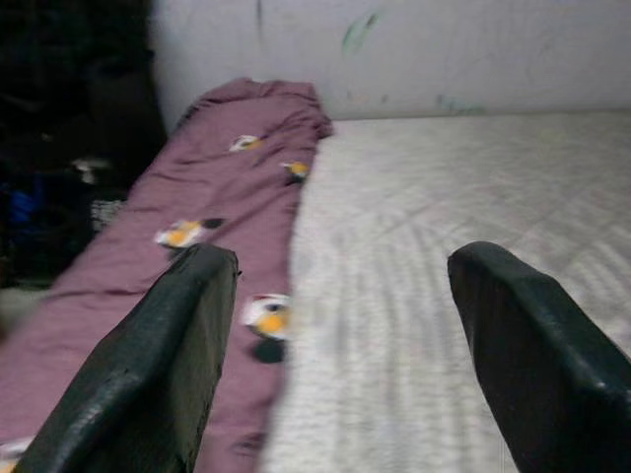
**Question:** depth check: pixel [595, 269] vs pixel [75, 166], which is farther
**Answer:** pixel [75, 166]

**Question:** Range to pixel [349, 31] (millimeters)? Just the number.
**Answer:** 1244

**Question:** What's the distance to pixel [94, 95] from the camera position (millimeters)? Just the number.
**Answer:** 1031

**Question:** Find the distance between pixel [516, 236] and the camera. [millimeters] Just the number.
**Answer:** 749

